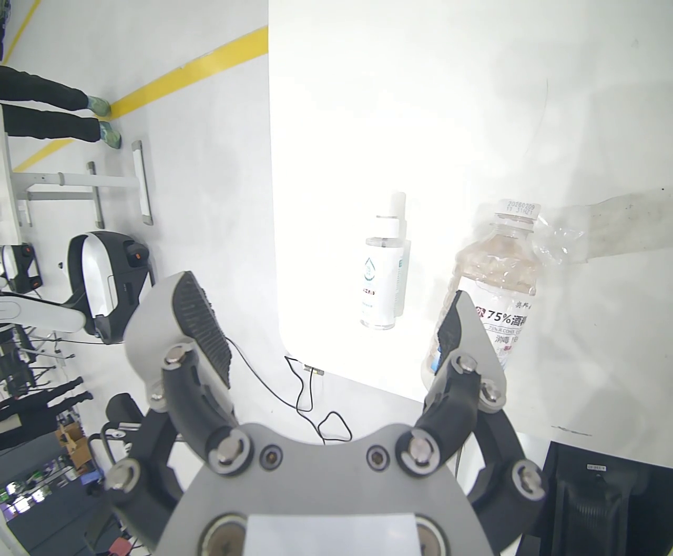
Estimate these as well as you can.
Identify whichever of the surface at (358,107) and the surface at (350,337) lies farther from the camera. Format: JSON
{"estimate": "surface at (350,337)"}
dist the small spray bottle seen at (381,279) to the surface at (350,337) (centimeters)? Format: JSON
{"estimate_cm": 10.8}
what is distance of the small spray bottle seen at (381,279) to the camera
(in centimeters) Format: JSON
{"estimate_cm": 25.2}
Range to the surface at (161,90) (centimeters)? Format: JSON
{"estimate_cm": 125.7}
What's the depth to the surface at (130,65) (centimeters)? Format: JSON
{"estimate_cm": 133.0}
The surface at (489,224) is how far from the camera (centimeters)? Format: JSON
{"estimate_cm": 22.8}
Which one is closer up, the surface at (133,206) or the surface at (516,398)? Format: JSON
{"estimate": "surface at (516,398)"}
